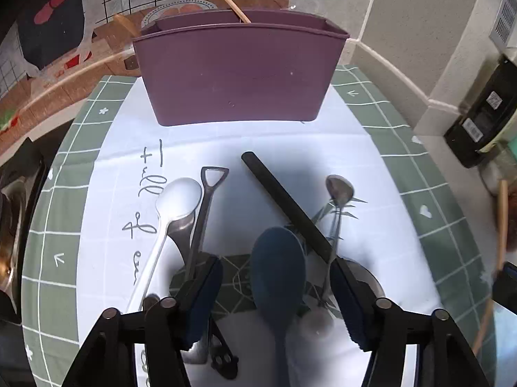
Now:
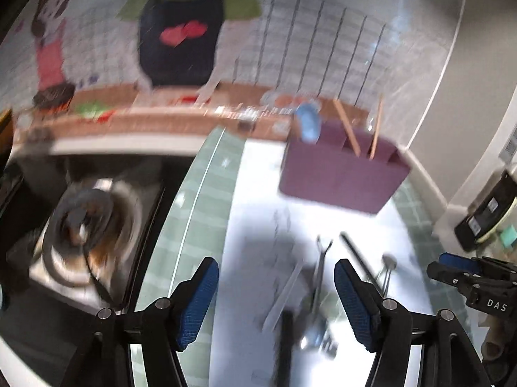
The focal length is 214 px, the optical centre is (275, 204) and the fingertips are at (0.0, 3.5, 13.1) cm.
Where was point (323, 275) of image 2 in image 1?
[207, 228]
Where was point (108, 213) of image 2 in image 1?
out of view
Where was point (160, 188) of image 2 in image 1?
[38, 171]
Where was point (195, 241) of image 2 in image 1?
[55, 221]
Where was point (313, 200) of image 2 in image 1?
[207, 121]
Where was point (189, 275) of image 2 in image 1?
[52, 266]
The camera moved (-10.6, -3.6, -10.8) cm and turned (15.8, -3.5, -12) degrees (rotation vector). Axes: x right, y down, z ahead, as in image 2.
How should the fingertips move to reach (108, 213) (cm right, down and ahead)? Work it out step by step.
Match in image 1: out of view, so can't triangulate
Depth ≈ 20.0 cm
Right of the camera ≈ -20.1 cm
Down from the camera ≈ 1.1 cm
From the fingertips = (right, down, depth) - fingertips = (-20.1, 1.1, 20.0) - (0.0, 3.5, 13.1) = (-20.1, -2.4, 6.9) cm
Between the fingers? no
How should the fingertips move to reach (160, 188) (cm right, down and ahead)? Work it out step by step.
Match in image 1: (38, 171)
Lens distortion: too large to triangulate
Depth ≈ 27.3 cm
Right of the camera ≈ -16.4 cm
Down from the camera ≈ -2.2 cm
From the fingertips = (right, down, depth) - fingertips = (-16.4, -2.2, 27.3) - (0.0, 3.5, 13.1) = (-16.4, -5.7, 14.2) cm
Between the fingers? no
